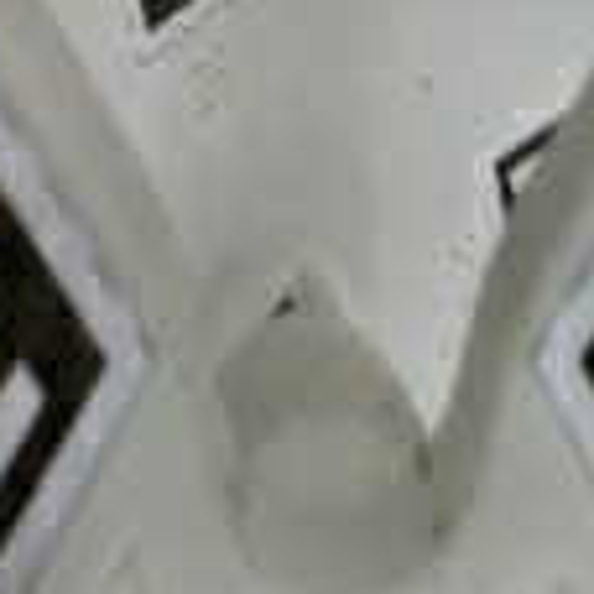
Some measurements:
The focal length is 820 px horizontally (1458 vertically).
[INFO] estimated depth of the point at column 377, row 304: 7.1 in
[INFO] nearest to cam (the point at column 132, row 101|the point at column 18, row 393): The point at column 18, row 393
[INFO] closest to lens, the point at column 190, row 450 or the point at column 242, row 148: The point at column 190, row 450
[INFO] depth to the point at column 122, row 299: 2.4 in
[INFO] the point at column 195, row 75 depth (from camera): 6.9 in
